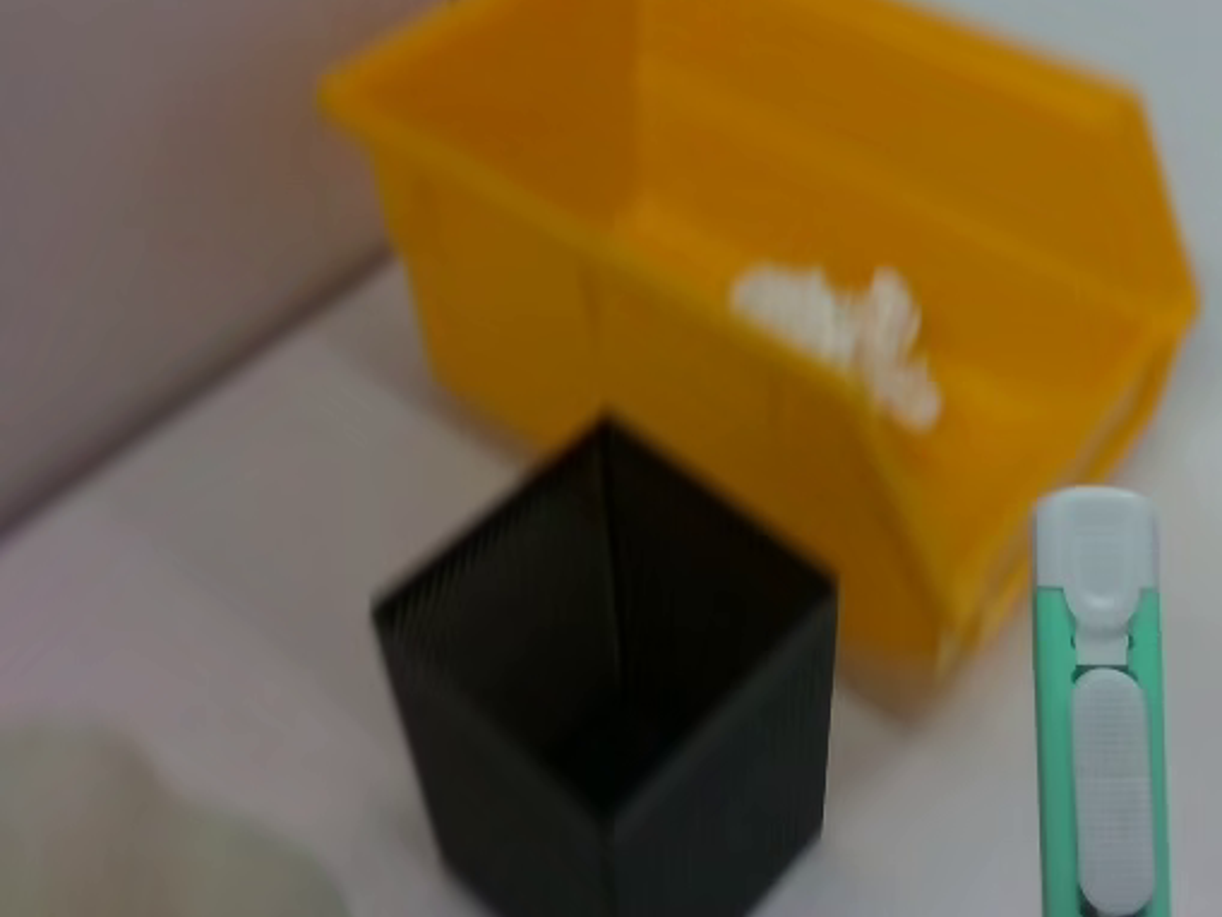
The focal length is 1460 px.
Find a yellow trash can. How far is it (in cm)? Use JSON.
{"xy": [793, 248], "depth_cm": 49.7}
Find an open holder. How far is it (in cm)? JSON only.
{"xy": [613, 699], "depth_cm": 40.0}
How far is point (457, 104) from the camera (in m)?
0.43
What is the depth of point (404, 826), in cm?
38.0
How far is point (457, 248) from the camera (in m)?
0.41
